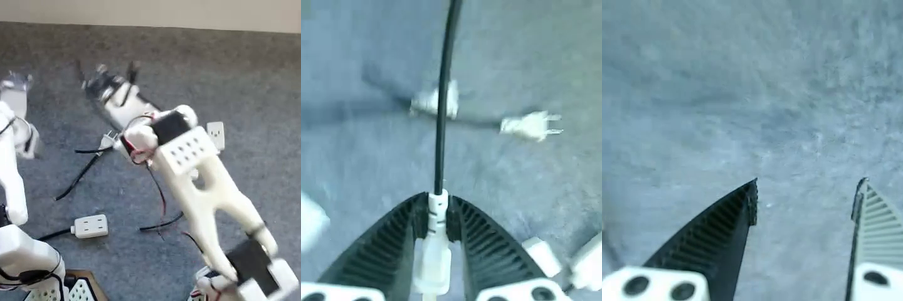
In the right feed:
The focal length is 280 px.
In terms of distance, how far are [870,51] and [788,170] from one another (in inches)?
3.03

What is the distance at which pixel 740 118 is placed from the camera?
163mm

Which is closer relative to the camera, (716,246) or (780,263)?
(716,246)

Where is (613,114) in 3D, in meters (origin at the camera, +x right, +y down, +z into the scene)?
(-0.084, -0.022, 0.178)

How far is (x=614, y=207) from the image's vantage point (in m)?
0.198

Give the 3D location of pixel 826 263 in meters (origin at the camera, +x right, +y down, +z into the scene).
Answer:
(0.047, 0.072, 0.177)

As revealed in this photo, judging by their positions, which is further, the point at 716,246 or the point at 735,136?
the point at 735,136

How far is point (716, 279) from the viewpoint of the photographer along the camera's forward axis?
0.083m

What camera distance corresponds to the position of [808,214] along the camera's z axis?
171 millimetres

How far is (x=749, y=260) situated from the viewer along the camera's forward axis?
188 mm

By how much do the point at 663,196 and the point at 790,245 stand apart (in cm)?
8.7

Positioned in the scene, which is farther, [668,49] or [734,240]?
[668,49]

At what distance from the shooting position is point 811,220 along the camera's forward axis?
17.1 centimetres

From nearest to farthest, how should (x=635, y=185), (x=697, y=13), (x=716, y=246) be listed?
1. (x=716, y=246)
2. (x=697, y=13)
3. (x=635, y=185)

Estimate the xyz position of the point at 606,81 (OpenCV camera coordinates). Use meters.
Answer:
(-0.085, -0.041, 0.173)

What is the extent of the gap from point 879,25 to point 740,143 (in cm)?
9.4

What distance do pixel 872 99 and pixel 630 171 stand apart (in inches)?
6.03

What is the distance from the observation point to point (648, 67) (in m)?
0.166

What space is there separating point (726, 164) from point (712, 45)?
67 millimetres

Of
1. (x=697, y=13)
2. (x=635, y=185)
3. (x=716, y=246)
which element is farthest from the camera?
(x=635, y=185)

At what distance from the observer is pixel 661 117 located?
0.567 ft

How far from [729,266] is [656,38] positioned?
12.7 cm

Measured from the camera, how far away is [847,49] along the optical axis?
0.141 m
